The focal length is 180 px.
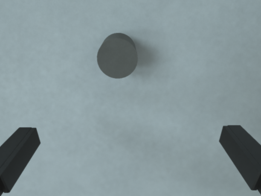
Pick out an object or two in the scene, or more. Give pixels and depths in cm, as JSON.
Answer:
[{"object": "cap", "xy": [117, 56], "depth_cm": 10.7}]

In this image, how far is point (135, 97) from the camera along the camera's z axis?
145mm

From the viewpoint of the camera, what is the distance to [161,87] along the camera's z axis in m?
0.14

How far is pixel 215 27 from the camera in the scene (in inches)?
4.80

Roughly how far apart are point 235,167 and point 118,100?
138mm

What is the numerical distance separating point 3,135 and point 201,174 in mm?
191

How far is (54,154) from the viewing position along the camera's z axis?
0.558ft

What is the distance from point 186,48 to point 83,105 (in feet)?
0.29

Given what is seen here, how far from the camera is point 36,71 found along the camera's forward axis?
0.13m

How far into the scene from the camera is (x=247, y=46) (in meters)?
0.13

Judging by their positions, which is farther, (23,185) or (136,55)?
(23,185)

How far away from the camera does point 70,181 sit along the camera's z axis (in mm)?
187

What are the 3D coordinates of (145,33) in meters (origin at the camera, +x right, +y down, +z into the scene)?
(0.010, -0.044, 0.123)

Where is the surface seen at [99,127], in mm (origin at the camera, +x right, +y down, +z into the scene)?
(-26, 25, 157)

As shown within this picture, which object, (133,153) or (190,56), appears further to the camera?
(133,153)

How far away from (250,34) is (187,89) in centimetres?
5.5

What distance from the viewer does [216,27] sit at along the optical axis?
0.12m

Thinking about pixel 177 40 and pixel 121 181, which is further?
pixel 121 181
